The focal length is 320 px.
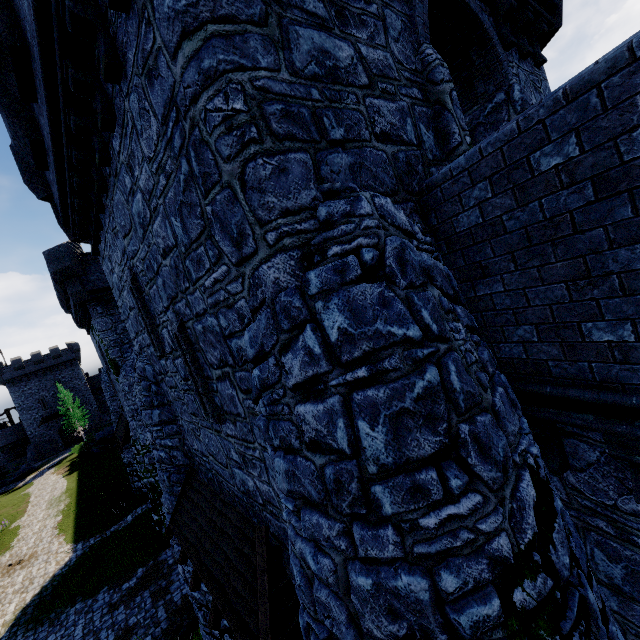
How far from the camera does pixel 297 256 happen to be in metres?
2.79

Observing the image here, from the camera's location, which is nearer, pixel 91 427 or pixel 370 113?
pixel 370 113

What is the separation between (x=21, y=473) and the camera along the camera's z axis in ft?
143

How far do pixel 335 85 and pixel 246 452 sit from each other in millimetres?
5011

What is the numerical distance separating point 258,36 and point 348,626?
515 cm

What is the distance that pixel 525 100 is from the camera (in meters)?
6.24

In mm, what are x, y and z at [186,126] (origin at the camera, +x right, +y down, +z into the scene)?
(-1342, -1945, 3217)

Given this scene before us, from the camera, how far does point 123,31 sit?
362 centimetres

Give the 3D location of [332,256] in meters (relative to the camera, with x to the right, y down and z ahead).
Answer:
(0.11, -0.55, 2.75)

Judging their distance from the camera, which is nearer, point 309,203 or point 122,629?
point 309,203

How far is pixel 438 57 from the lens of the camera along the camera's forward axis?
439cm

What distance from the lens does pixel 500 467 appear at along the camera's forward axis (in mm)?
2453

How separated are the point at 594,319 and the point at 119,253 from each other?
8645 mm

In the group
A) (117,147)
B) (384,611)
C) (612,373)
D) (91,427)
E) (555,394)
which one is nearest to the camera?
(384,611)

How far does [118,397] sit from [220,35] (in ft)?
86.1

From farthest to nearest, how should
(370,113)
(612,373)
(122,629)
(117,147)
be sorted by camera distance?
1. (122,629)
2. (117,147)
3. (370,113)
4. (612,373)

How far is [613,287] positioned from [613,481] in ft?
8.03

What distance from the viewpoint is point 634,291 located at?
7.86ft

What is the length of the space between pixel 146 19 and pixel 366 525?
5.05 metres

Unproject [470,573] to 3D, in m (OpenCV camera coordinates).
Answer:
(1.09, 1.84, 2.32)

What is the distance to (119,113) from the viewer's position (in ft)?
14.9

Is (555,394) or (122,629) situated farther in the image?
(122,629)

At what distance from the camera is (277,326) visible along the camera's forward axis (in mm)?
2941
